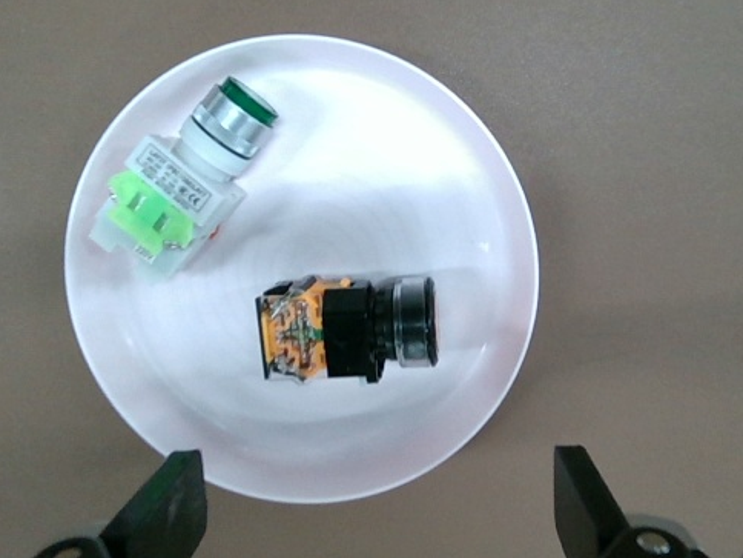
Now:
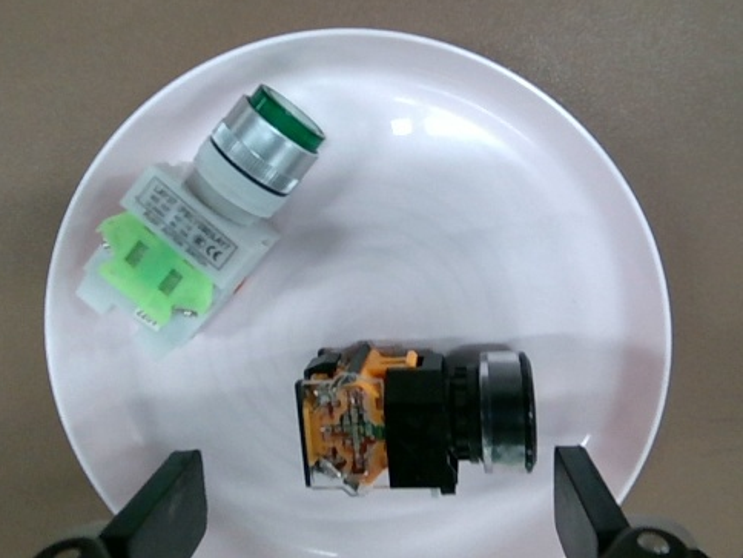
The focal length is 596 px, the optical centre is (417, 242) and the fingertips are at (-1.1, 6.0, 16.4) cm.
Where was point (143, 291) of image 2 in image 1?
[141, 230]
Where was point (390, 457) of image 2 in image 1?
[327, 353]
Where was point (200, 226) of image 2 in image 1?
[183, 180]
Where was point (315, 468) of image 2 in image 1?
[271, 364]
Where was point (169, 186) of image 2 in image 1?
[161, 150]
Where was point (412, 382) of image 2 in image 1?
[344, 296]
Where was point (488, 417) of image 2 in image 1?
[399, 322]
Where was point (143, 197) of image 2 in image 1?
[141, 158]
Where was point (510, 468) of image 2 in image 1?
[418, 362]
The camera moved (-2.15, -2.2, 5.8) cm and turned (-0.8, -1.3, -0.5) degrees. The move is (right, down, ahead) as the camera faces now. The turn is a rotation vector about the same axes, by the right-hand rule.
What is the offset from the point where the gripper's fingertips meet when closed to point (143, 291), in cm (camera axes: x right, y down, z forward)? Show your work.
In image 1: (141, 230)
Lens distortion: small
With the camera's turn undone = (141, 230) rotated by (0.8, 1.3, 0.5) degrees = (157, 220)
Shift in y = 220 - 291 = -71 px
Pixels from centre = 220 - 242 = -22 px
Depth = (focal length * move down - pixels from centre * move ahead) / shift = (596 * (-2.2) - (-22) * 5.8) / (-71) = (-1311.2 - (-127.6)) / (-71) = -1183.6 / (-71) = 16.7 cm
Right of the camera = (x - centre x) * depth / focal length = (143 - 417) * 16.7 / 596 = -7.7 cm
Down from the camera = (y - centre y) * depth / focal length = (291 - 242) * 16.7 / 596 = 1.4 cm
From the fingertips = (right, down, depth) - fingertips = (-7.7, 1.4, 16.7) - (-1.1, 6.0, 16.4) = (-6.6, -4.6, 0.3) cm
Would closing now pinch that exact spot? no
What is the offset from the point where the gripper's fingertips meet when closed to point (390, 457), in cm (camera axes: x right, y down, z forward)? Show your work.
In image 1: (327, 353)
Lens distortion: small
With the camera's turn undone = (327, 353) rotated by (0.8, 1.3, 0.5) degrees = (340, 343)
Shift in y = 343 - 457 = -114 px
Pixels from centre = 343 - 242 = 101 px
Depth = (focal length * move down - pixels from centre * move ahead) / shift = (596 * (-2.2) - 101 * 5.8) / (-114) = (-1311.2 - 585.8) / (-114) = -1897 / (-114) = 16.6 cm
Right of the camera = (x - centre x) * depth / focal length = (390 - 417) * 16.6 / 596 = -0.8 cm
Down from the camera = (y - centre y) * depth / focal length = (457 - 242) * 16.6 / 596 = 6.0 cm
From the fingertips = (right, down, depth) - fingertips = (-0.8, 6.0, 16.6) - (-1.1, 6.0, 16.4) = (0.3, 0.0, 0.2) cm
Would closing now pinch that exact spot? yes
